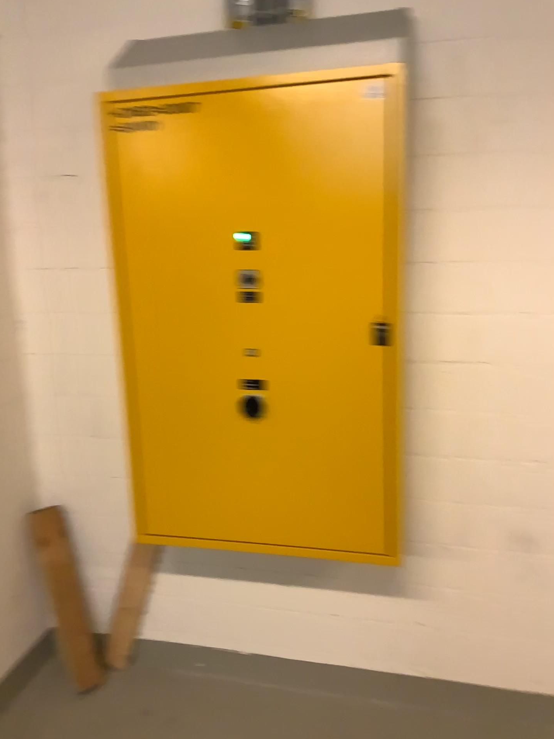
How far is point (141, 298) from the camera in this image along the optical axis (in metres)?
1.72

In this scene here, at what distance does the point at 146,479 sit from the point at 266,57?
1217 mm

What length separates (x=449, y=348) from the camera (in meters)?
1.88

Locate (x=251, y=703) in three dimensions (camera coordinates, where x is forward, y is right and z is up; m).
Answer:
(2.16, -0.09, -1.15)

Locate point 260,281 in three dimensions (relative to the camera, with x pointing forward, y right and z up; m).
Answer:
(1.64, -0.04, 0.23)

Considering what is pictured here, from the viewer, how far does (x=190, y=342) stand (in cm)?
171

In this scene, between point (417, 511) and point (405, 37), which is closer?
point (405, 37)

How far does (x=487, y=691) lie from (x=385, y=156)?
69.3 inches

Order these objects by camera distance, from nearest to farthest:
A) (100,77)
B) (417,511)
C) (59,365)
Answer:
1. (100,77)
2. (417,511)
3. (59,365)

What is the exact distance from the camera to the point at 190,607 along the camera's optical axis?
2.27 m

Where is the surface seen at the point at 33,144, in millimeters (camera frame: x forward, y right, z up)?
(2016, -796, 735)

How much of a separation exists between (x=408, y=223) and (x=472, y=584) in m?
1.17

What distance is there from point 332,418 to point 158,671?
1.30 metres

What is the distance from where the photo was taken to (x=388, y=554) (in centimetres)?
201

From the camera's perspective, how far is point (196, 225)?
1641 millimetres

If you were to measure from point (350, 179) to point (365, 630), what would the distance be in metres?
1.50

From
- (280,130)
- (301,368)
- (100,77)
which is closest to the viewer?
(280,130)

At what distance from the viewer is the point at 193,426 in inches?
69.7

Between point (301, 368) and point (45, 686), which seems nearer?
point (301, 368)

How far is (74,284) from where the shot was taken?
2.07 meters

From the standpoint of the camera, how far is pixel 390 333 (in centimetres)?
189

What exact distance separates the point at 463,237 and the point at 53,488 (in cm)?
166

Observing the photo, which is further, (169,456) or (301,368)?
(169,456)
